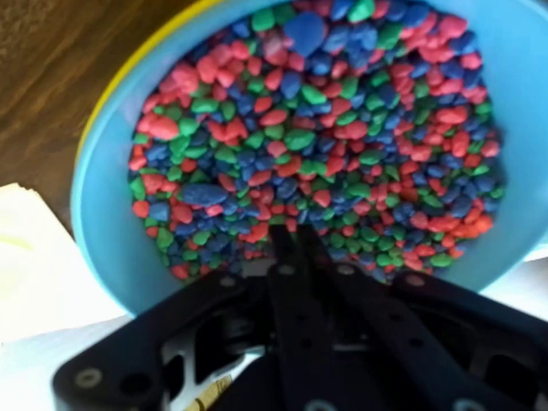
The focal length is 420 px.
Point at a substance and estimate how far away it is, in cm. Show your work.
Pixel: (302, 142)
Opposite edges: (133, 140), (498, 140)
Apparent size = 498 − 133 = 365 px
True size ≈ 13.8 cm
Distance = focal length × true size ÷ apparent size = 420 × 13.8 ÷ 365 = 15.9 cm
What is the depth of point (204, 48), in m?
0.125
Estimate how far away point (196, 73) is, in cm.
12.8
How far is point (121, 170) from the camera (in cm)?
15.7
